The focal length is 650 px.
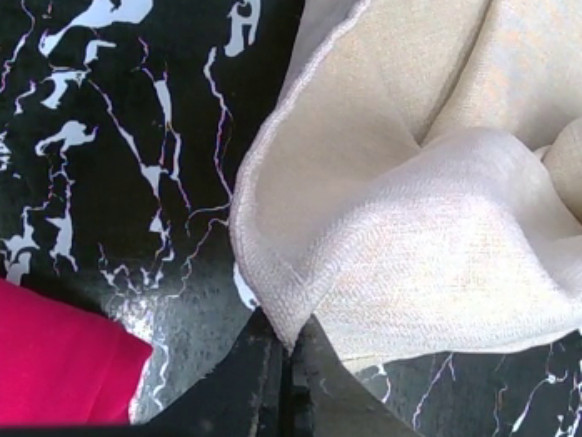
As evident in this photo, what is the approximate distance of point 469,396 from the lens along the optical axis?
34.1 centimetres

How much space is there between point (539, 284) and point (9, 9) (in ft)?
0.681

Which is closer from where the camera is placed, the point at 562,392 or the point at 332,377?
the point at 332,377

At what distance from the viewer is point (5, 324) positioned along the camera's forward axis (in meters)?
0.214

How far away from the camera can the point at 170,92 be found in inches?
10.50

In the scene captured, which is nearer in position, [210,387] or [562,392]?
[210,387]

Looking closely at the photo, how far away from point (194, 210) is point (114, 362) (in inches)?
2.88

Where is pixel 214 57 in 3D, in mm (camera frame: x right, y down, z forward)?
(-32, -67, 275)

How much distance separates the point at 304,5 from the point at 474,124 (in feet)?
0.322

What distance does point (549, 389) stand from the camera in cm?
36.6

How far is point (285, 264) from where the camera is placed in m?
0.143

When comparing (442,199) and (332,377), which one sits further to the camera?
(442,199)

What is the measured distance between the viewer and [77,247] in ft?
0.829

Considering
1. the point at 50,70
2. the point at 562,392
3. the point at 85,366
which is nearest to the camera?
the point at 85,366

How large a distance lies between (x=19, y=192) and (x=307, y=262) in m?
0.144

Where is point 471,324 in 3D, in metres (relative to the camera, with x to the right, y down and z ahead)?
(0.052, 0.031, 0.185)

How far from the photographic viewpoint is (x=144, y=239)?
0.264 metres

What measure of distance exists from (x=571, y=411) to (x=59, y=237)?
0.992 feet

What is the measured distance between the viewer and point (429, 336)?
18.1cm

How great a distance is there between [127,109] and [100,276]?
2.63 inches

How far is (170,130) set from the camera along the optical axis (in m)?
0.267

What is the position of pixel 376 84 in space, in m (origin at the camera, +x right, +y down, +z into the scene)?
(0.038, -0.059, 0.289)

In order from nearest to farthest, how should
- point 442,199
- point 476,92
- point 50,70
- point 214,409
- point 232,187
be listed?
point 214,409 < point 442,199 < point 50,70 < point 232,187 < point 476,92
